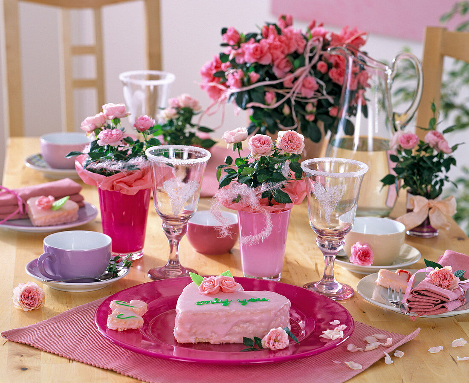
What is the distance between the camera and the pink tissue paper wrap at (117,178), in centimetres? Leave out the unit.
124.3
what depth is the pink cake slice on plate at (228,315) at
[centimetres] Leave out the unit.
102.2
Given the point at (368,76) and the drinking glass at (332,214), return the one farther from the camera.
point at (368,76)
